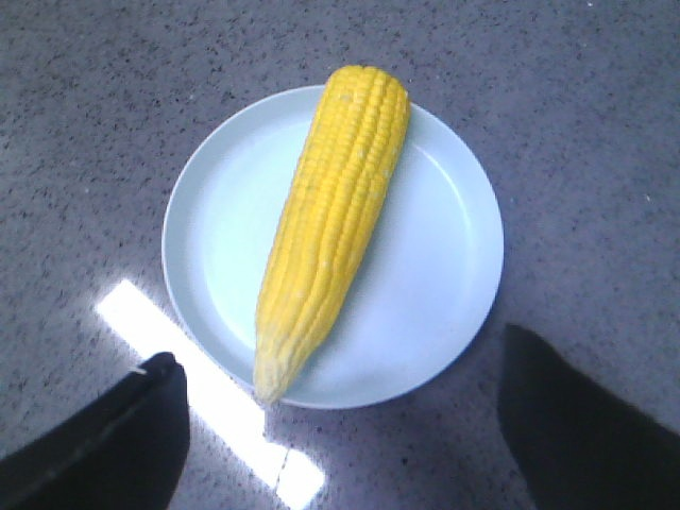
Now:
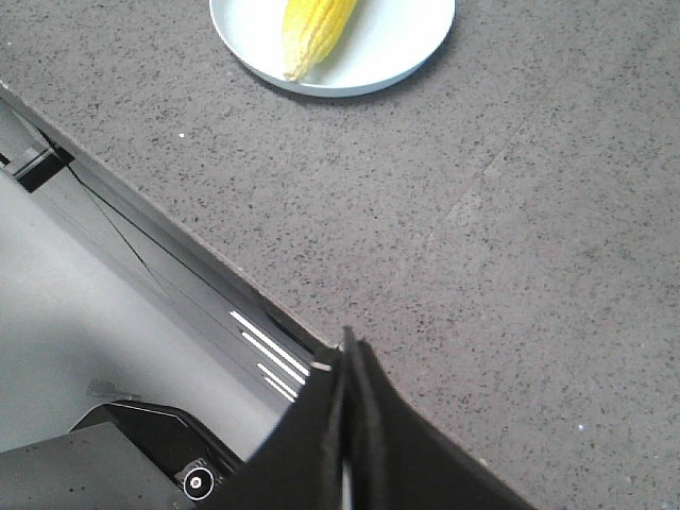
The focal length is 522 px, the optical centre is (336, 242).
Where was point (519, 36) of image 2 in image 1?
[586, 285]
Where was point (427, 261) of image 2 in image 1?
out of view
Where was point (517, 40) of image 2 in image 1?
[584, 293]
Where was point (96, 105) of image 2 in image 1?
[17, 392]
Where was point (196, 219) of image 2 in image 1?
out of view
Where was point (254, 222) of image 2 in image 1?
out of view
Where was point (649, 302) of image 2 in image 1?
out of view
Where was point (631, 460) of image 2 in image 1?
out of view
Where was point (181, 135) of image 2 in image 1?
hidden
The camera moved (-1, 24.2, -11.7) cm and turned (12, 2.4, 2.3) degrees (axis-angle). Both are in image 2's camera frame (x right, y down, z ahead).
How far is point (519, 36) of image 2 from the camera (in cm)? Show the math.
In image 1: (586, 285)
Lens distortion: small
Without the rotation = (586, 285) rotated by (-12, -2.4, -2.3) degrees = (572, 387)
Shift in y = 387 − 36 = 351 px
Pixels from centre = 387 − 242 = 145 px
Depth = (focal length × move down − pixels from centre × move ahead) ÷ shift = (522 × 24.2 − 145 × (-11.7)) ÷ 351 = (12632.4 − (-1696.5)) ÷ 351 = 14328.9 ÷ 351 = 40.8 cm
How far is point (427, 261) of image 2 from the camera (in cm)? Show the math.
In image 1: out of view, so can't triangulate
Depth ≈ 32.4 cm
